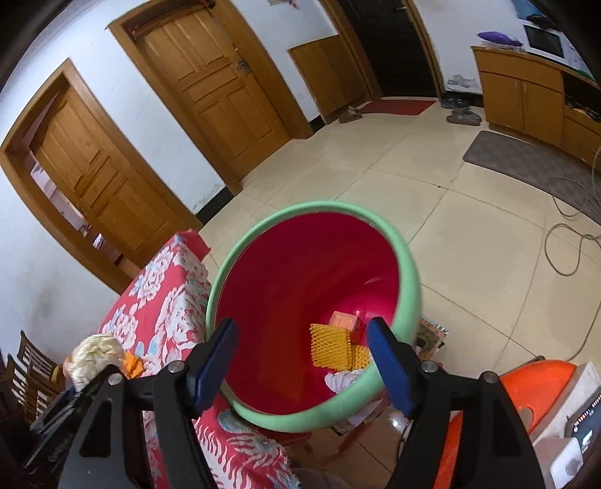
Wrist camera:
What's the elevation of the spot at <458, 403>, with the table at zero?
about 0.046 metres
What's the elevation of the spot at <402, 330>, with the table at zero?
about 0.000 metres
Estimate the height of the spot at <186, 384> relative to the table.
about 0.087 metres
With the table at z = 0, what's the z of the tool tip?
about 0.034 metres
